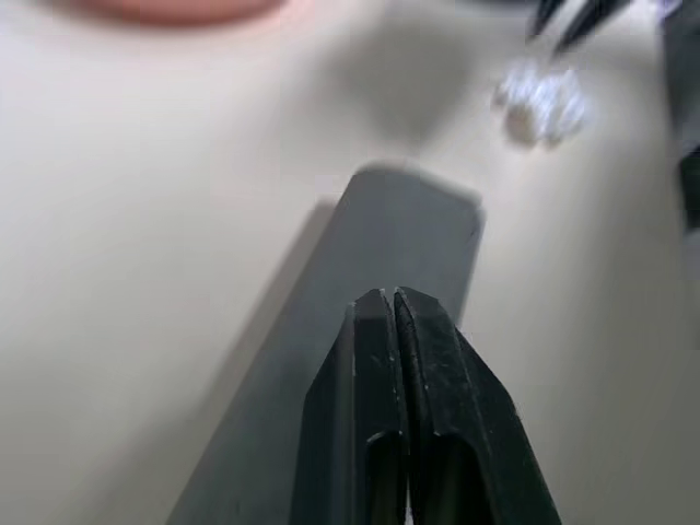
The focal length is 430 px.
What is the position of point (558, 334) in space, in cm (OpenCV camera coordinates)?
(8.5, 2.8, 17.5)

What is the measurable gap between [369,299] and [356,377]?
0.073ft

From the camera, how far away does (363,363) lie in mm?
65

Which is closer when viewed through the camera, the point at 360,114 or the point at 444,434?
the point at 444,434

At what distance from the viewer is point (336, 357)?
69mm

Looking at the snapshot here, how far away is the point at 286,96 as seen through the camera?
22.9 centimetres

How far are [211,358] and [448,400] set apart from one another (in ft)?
0.350

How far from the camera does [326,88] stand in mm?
239

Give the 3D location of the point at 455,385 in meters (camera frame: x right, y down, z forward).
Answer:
(0.015, 0.018, 0.063)

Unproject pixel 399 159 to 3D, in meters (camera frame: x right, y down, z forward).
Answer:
(0.025, -0.053, 0.216)

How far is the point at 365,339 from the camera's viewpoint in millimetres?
70

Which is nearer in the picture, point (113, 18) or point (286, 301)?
point (286, 301)

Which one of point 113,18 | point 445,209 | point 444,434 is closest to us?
point 444,434

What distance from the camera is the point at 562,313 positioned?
7.11 inches

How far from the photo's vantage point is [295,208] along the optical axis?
18.7 centimetres

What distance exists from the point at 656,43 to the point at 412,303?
0.392 m

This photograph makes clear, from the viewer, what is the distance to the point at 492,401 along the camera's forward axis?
62 millimetres

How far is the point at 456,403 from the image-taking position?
60 mm

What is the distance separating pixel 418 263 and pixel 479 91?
15.4 centimetres

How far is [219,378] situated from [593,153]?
23.5 cm

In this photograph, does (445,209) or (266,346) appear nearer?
(266,346)

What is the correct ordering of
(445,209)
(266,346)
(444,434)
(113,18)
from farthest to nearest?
(113,18) > (445,209) > (266,346) > (444,434)

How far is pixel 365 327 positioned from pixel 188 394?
91mm
